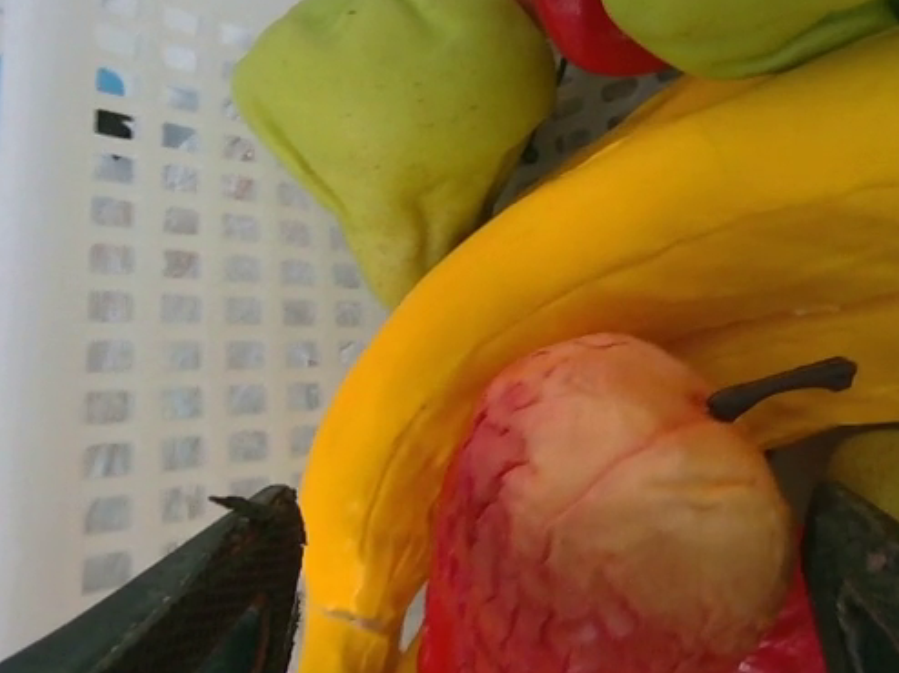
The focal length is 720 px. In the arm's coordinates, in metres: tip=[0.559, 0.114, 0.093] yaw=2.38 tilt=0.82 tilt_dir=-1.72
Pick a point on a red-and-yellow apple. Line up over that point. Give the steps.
Red-and-yellow apple: pixel (605, 535)
Going straight down, the gripper lands at: (553, 523)
Gap right in the image: about 0.011 m
Gap up in the image: about 0.001 m
Image right, in the arm's axes = (cos(yaw), sin(yaw)) = (cos(2.38), sin(2.38)) = (-0.724, 0.690)
Image up, in the arm's axes = (-sin(yaw), cos(yaw)) = (-0.690, -0.724)
Move = gap right * image right + gap up * image up = 0.011 * (-0.724, 0.690) + 0.001 * (-0.690, -0.724) = (-0.009, 0.007) m
Goal = tip + move = (0.559, 0.114) + (-0.009, 0.007) = (0.550, 0.121) m
Distance to move = sqrt((-0.009)^2 + 0.007^2) = 0.011 m
Already lined up (within 0.02 m)? 0.011 < 0.02, so yes
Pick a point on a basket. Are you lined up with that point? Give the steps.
Basket: pixel (59, 281)
Going straight down, the gripper lands at: (553, 523)
Gap right in the image: about -0.107 m
Gap up in the image: about 0.039 m
Image right, in the arm's axes = (cos(yaw), sin(yaw)) = (cos(2.38), sin(2.38)) = (-0.724, 0.690)
Image up, in the arm's axes = (-sin(yaw), cos(yaw)) = (-0.690, -0.724)
Move = gap right * image right + gap up * image up = -0.107 * (-0.724, 0.690) + 0.039 * (-0.690, -0.724) = (0.051, -0.102) m
Goal = tip + move = (0.559, 0.114) + (0.051, -0.102) = (0.610, 0.012) m
Distance to move = sqrt(0.051^2 + (-0.102)^2) = 0.114 m
Lined up (within 0.02 m)? 0.114 >= 0.02, so no
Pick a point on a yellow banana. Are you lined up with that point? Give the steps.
Yellow banana: pixel (768, 190)
Going straight down, the gripper lands at: (553, 523)
Gap right in the image: about 0.028 m
Gap up in the image: about 0.043 m
Image right, in the arm's axes = (cos(yaw), sin(yaw)) = (cos(2.38), sin(2.38)) = (-0.724, 0.690)
Image up, in the arm's axes = (-sin(yaw), cos(yaw)) = (-0.690, -0.724)
Move = gap right * image right + gap up * image up = 0.028 * (-0.724, 0.690) + 0.043 * (-0.690, -0.724) = (-0.050, -0.012) m
Goal = tip + move = (0.559, 0.114) + (-0.050, -0.012) = (0.509, 0.102) m
Distance to move = sqrt((-0.050)^2 + (-0.012)^2) = 0.051 m
Lined up (within 0.02 m)? 0.051 >= 0.02, so no
